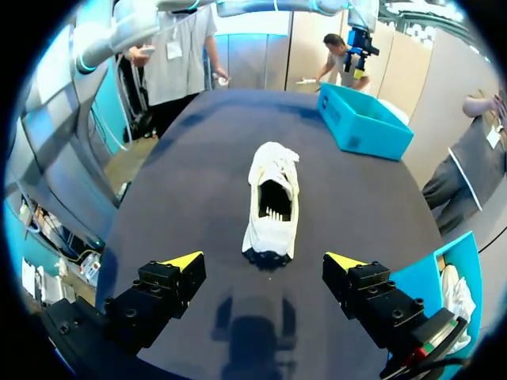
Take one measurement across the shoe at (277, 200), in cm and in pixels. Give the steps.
Actual size ≈ 7.5 cm
Opposite edges: (251, 198), (298, 202)
Size in pixels = √((298 - 251)² + (202 - 198)²) = 47 px
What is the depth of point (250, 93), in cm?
79.2
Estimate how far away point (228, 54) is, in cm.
144.5
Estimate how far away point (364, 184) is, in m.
0.41
